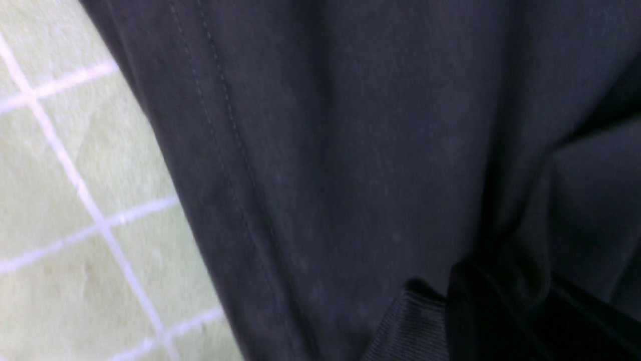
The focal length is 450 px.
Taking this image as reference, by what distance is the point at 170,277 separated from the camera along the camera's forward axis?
0.136 metres

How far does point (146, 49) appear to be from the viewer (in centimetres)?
11.6

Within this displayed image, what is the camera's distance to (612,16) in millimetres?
114

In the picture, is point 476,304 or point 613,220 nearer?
point 476,304

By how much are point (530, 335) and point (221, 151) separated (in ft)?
0.282

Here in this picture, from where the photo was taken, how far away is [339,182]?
5.06 inches

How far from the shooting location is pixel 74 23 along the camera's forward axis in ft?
0.371

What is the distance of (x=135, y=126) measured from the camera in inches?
4.81

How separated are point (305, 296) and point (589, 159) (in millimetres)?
88

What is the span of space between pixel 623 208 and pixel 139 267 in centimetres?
13.9

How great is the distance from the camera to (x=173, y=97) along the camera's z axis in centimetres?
11.9

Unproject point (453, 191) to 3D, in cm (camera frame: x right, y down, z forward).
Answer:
(3.7, 0.1, 12.8)

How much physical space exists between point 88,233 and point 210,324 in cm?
4.5

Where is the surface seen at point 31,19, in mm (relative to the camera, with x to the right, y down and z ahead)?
(-72, -41, 112)

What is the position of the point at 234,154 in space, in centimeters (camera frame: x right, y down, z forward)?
(-2.4, -0.9, 12.4)

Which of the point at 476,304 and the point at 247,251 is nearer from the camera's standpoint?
the point at 476,304

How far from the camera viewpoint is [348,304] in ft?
0.454

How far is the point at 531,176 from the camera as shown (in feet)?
0.415

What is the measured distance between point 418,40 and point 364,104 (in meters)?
0.021

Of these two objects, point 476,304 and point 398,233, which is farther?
point 398,233

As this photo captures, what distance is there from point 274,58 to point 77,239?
76 mm
